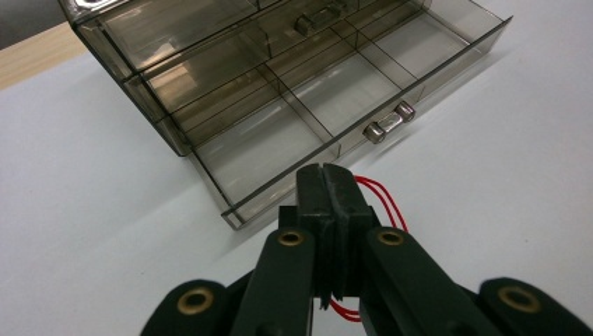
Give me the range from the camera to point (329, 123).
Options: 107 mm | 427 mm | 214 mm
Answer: 214 mm
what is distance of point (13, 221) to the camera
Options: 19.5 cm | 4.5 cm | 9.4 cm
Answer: 19.5 cm
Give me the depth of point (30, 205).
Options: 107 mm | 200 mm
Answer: 200 mm
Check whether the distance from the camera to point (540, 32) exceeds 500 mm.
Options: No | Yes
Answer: No
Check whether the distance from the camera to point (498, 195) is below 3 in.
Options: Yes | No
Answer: No
